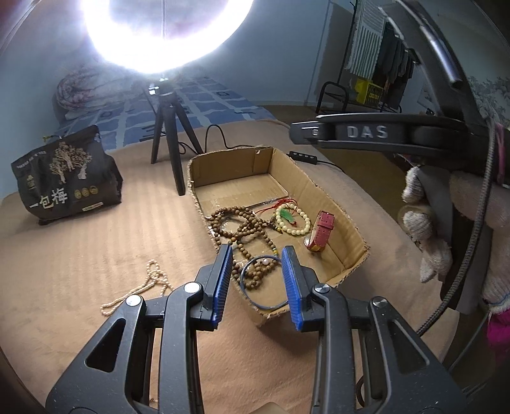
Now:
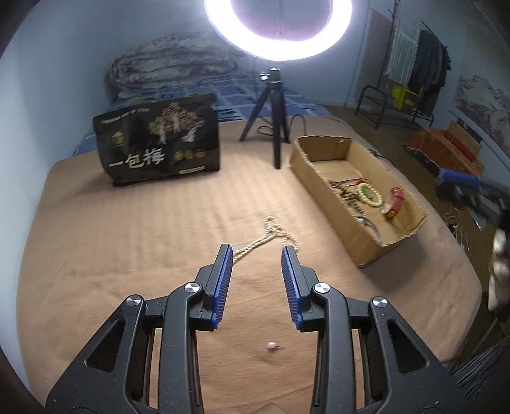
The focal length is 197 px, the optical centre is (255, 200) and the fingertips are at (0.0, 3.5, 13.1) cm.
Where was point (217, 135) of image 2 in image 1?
[116, 164]
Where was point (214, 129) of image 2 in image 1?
[101, 163]
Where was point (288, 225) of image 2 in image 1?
[171, 271]
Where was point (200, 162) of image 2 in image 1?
[97, 198]
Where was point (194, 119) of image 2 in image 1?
[83, 155]
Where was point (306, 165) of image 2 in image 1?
[192, 194]
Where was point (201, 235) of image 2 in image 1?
[91, 280]
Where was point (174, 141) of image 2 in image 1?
[71, 179]
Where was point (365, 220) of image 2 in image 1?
[274, 260]
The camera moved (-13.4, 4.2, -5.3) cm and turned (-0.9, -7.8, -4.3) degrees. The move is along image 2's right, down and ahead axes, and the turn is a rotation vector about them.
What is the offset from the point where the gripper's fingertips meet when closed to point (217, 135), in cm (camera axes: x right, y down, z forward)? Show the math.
Same point in image 1: (116, 164)
Lens distortion: too large to triangulate
Estimated depth ≈ 32.5 cm
Right of the camera ≈ -6.6 cm
Down from the camera ≈ -11.4 cm
From the fingertips = (right, down, depth) - fingertips = (-6.6, -11.4, 32.5) - (0.0, 3.5, 13.1) = (-6.6, -14.9, 19.4) cm
Is that point where the fingertips would close? no
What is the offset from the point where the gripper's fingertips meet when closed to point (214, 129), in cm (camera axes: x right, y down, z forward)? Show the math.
Same point in image 1: (101, 163)
Lens distortion: too large to triangulate
Estimated depth ≈ 31.9 cm
Right of the camera ≈ -7.2 cm
Down from the camera ≈ -12.3 cm
From the fingertips = (right, down, depth) - fingertips = (-7.2, -12.3, 31.9) - (0.0, 3.5, 13.1) = (-7.2, -15.8, 18.8) cm
Is that point where the fingertips would close? no
